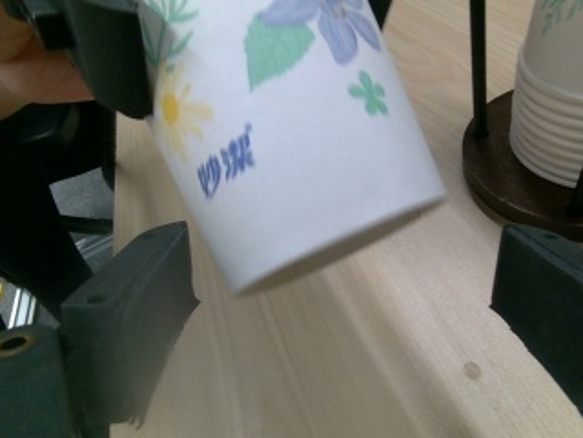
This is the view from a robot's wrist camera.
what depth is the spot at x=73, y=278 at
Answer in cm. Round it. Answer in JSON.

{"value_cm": 46}

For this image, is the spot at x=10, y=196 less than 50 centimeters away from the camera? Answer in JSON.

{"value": true}

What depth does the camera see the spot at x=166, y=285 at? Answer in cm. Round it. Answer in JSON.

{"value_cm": 8}

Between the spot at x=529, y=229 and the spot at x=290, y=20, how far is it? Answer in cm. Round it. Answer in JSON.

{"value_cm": 7}

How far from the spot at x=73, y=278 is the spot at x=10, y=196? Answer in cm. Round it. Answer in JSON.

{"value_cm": 14}

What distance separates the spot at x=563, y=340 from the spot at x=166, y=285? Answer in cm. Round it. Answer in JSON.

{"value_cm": 8}

